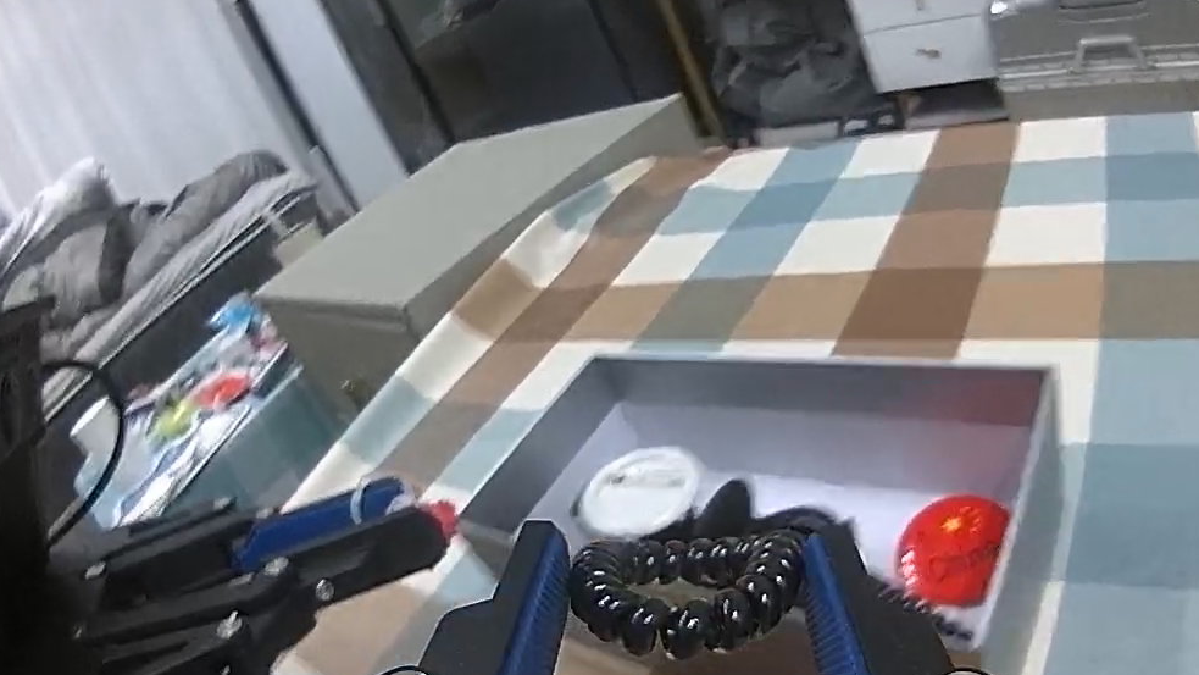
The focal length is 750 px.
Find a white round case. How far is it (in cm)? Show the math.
Pixel: (642, 487)
Endpoints: (581, 522), (699, 464)
Apparent span = sqrt((699 - 581)^2 + (522 - 464)^2) = 131 px
Actual span: about 4.5 cm
Distance from the camera = focal length * actual span / apparent span = 750 * 4.5 / 131 = 25.8 cm
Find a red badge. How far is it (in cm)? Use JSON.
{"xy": [956, 540], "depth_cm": 23.3}
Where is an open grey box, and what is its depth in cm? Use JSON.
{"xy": [1030, 479], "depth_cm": 17.4}
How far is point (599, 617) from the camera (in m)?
0.12
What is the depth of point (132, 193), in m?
2.47
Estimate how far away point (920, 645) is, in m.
0.09
